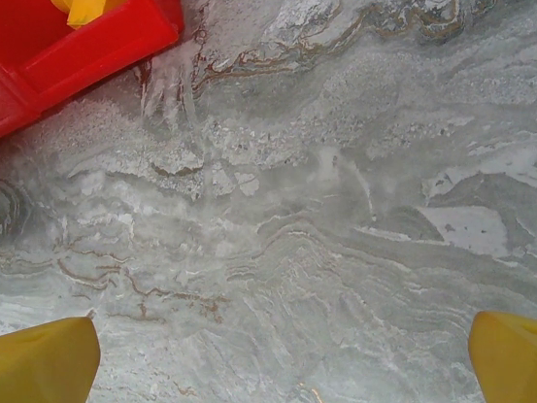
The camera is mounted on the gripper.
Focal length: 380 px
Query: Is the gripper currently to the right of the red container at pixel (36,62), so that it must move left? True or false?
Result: true
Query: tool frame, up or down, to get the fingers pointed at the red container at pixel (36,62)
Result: Shift up.
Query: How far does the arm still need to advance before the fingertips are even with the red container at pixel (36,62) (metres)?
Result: 0.172 m from the fingertips.
